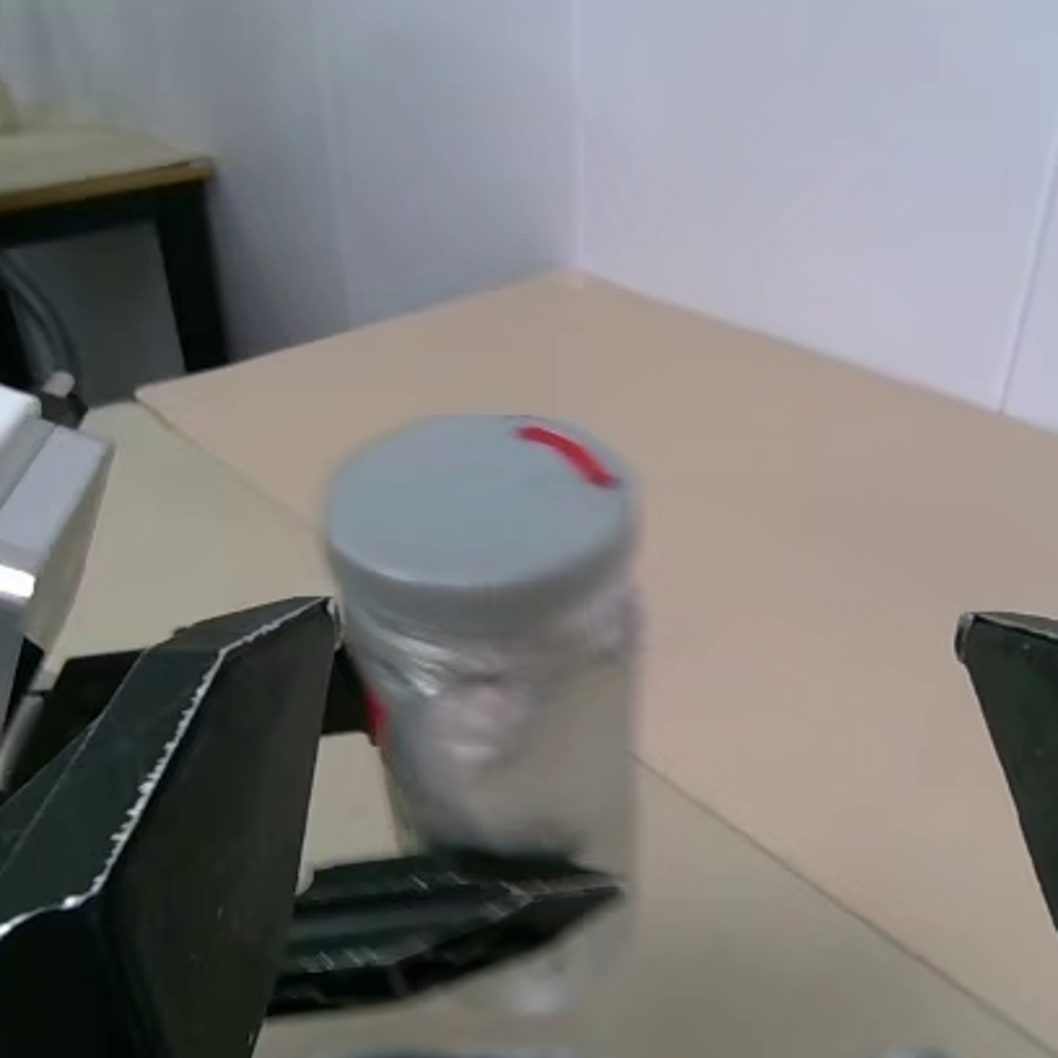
How wide is the jar at [493, 680] where the fingers would close on it? Answer in cm.
4.2
How long do you think the jar at [493, 680] is? Answer in cm.
6.9
